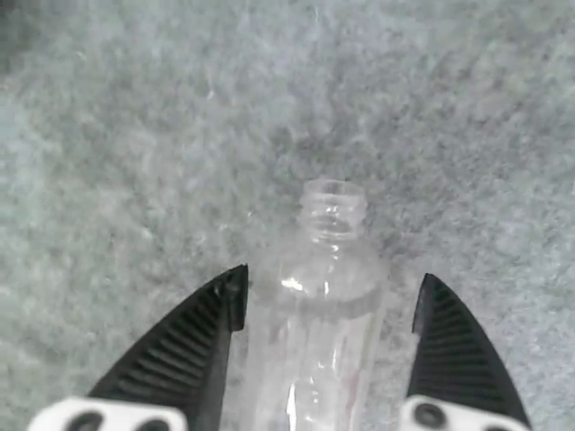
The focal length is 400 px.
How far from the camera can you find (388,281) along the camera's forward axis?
6.16 inches

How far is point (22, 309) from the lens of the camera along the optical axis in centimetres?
14.9

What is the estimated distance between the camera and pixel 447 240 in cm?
15.3

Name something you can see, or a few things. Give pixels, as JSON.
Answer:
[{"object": "clear bottle", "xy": [323, 351]}]

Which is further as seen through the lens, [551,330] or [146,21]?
[551,330]

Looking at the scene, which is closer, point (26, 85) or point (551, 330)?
point (26, 85)

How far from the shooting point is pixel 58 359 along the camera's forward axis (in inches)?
6.19

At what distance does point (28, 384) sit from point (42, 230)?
68 mm

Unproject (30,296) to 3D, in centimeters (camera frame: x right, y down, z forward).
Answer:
(-9.6, 2.9, 14.8)

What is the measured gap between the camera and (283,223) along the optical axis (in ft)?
0.475

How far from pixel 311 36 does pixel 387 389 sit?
0.143m

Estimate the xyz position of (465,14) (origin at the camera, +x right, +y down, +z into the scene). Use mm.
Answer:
(53, -63, 127)

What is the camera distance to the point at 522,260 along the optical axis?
0.158 meters

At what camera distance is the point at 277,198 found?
0.465ft

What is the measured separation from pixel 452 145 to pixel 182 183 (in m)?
0.093

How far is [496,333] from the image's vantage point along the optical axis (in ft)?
0.555

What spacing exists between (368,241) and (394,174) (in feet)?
0.087
